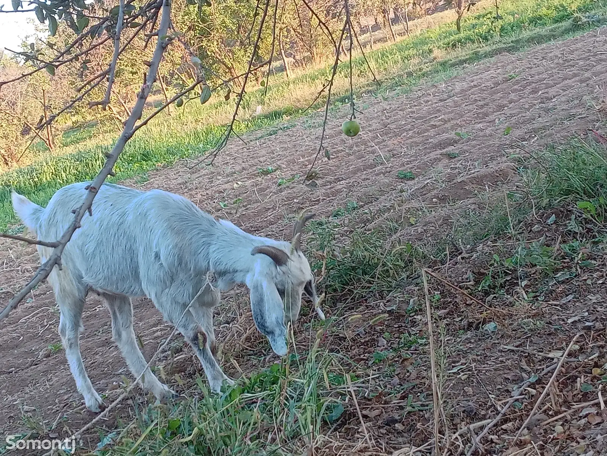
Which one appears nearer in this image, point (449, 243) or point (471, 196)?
point (449, 243)

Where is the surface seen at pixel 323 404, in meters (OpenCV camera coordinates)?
(0.10, 0.89, 2.69)

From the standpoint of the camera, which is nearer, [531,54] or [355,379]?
[355,379]

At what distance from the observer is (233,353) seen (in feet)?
12.7

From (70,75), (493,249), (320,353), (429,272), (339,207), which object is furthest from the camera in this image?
(70,75)

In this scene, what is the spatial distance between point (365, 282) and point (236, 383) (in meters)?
1.53

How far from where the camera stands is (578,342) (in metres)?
2.83

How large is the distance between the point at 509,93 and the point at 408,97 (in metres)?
2.87

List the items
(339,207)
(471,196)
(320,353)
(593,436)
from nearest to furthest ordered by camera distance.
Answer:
(593,436), (320,353), (471,196), (339,207)

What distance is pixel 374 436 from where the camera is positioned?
2.57 m

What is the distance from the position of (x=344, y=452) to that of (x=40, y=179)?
14.7 m

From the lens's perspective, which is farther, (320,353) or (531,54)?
(531,54)

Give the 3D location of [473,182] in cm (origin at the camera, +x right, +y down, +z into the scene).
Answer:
(173, -46, 544)

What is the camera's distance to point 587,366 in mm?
2648

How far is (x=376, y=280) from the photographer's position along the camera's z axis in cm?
407

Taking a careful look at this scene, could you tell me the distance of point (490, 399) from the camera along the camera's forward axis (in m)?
2.63

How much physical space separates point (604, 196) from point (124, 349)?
3733mm

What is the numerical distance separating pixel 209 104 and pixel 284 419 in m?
20.4

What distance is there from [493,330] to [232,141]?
10.3 meters

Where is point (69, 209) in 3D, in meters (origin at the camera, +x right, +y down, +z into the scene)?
(-1.80, -0.15, 4.12)

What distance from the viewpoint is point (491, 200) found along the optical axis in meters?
4.62

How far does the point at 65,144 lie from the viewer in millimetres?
24297

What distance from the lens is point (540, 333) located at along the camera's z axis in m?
2.99
